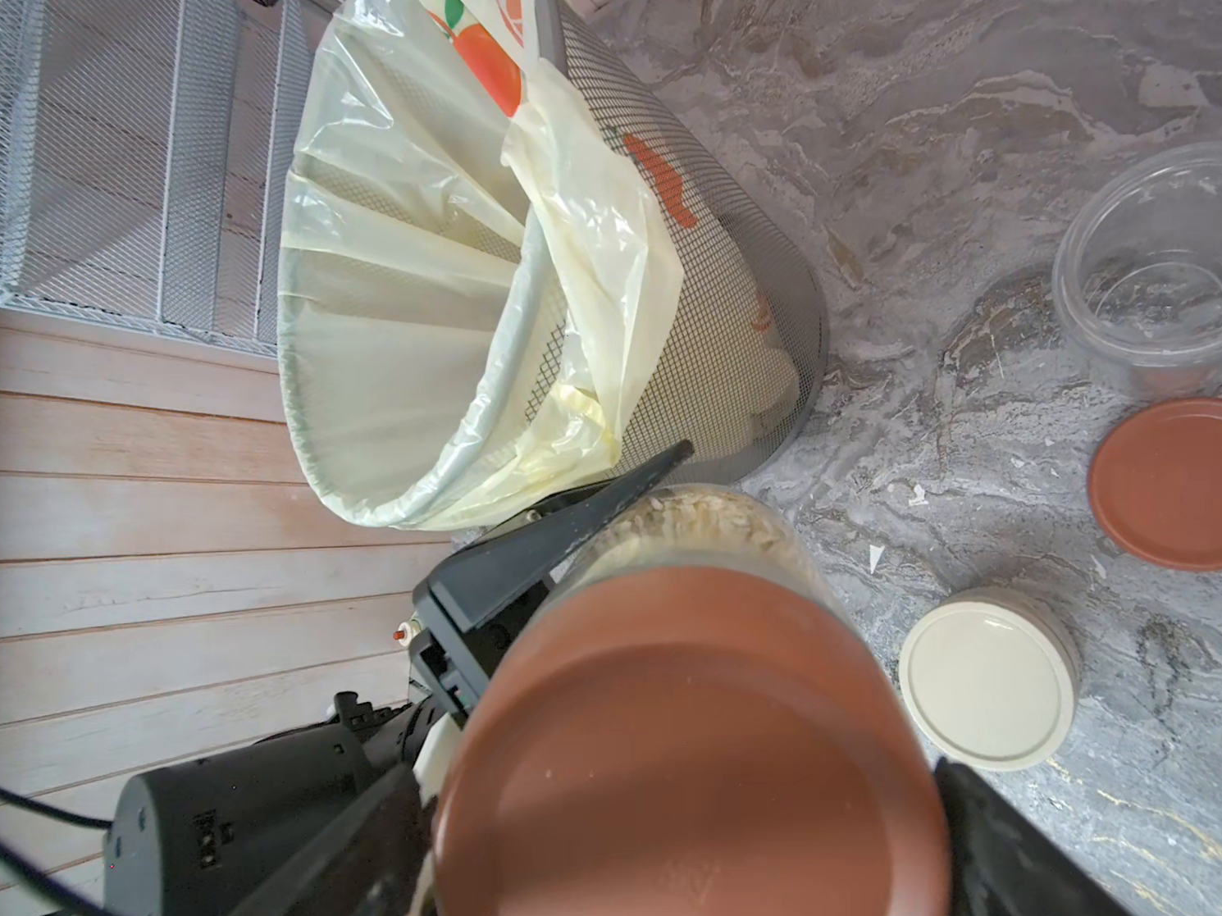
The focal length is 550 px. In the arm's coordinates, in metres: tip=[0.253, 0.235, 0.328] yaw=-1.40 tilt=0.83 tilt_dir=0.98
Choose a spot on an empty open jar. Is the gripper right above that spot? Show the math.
Empty open jar: pixel (1188, 265)
Spot straight below the gripper: (686, 799)
Error right in the picture ≈ 0.094 m
Error up in the picture ≈ 0.178 m
Picture right, in the arm's axes = (cos(yaw), sin(yaw)) = (cos(-1.40), sin(-1.40)) = (0.170, -0.985)
Picture up, in the arm's axes = (-sin(yaw), cos(yaw)) = (0.985, 0.170)
Move = error right * picture right + error up * picture up = 0.094 * (0.170, -0.985) + 0.178 * (0.985, 0.170) = (0.191, -0.062) m
New position = tip + move = (0.253, 0.235) + (0.191, -0.062) = (0.444, 0.173) m
Distance to move = sqrt(0.191^2 + (-0.062)^2) = 0.201 m
Lined up (within 0.02 m)? 0.201 >= 0.02, so no
